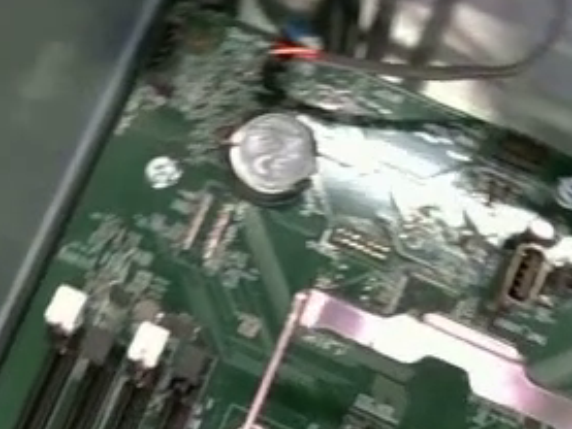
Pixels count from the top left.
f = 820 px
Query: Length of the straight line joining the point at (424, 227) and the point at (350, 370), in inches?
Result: Straight line: 1.6in.
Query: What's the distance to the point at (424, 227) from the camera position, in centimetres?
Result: Somewhere near 20.3cm.
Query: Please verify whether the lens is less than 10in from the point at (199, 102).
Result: yes
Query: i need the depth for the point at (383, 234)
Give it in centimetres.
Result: About 20.2cm from the camera.
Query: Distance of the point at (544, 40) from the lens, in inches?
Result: Approximately 9.0in.
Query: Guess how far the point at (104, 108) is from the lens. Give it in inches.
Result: The depth is 8.0in.
